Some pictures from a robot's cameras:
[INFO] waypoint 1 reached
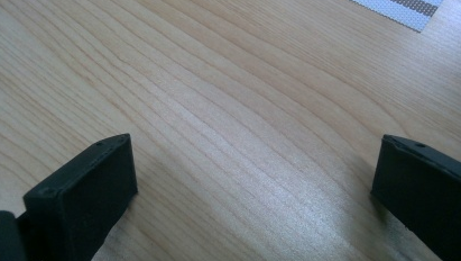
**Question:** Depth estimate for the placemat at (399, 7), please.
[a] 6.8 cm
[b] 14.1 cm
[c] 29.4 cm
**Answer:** [b]

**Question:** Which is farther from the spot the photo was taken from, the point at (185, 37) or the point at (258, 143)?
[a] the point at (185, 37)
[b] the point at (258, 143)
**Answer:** [a]

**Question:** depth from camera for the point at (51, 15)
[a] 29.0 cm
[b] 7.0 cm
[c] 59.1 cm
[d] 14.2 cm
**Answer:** [d]

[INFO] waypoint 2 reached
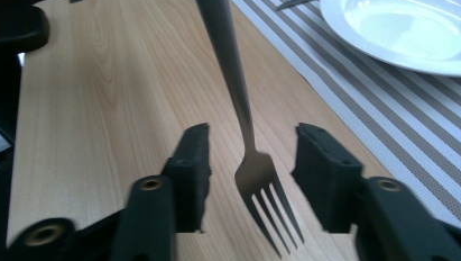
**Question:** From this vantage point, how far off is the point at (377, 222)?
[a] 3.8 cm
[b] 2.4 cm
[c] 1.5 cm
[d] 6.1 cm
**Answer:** [d]

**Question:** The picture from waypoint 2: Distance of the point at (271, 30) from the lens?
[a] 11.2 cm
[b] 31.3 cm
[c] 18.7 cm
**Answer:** [b]

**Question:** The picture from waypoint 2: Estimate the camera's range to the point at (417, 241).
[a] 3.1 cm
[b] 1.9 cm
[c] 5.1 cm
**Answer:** [c]

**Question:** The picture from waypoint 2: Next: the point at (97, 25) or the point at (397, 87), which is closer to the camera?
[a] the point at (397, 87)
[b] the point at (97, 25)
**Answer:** [a]

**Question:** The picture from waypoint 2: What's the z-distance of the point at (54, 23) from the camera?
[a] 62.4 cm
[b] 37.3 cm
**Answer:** [b]

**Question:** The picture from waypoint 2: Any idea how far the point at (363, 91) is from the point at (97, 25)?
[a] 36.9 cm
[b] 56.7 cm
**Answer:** [a]

